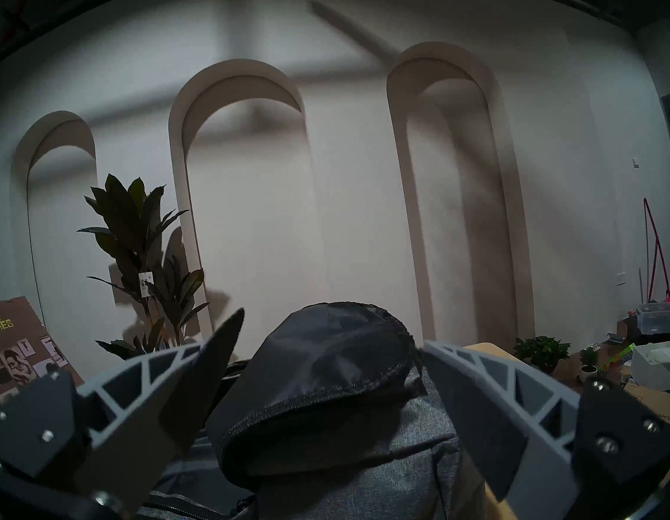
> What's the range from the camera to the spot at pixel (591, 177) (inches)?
69.4 inches
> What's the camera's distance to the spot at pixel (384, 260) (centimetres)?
166.4 centimetres
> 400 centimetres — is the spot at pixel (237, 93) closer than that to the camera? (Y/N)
Y
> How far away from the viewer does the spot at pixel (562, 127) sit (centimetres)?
172.8 centimetres
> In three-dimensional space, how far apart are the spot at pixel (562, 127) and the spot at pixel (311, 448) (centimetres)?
244.0 centimetres
